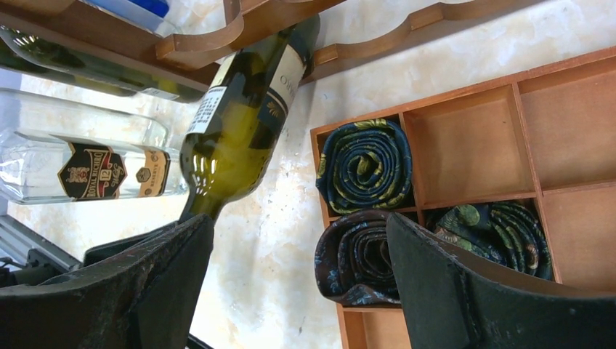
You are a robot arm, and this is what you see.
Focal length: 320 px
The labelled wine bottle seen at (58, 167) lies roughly 289 mm from the fingertips.
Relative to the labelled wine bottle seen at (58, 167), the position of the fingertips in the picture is lower.
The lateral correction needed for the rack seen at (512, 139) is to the right.
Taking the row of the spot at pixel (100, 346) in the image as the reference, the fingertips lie above it.
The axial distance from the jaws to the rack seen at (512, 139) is 115 mm.
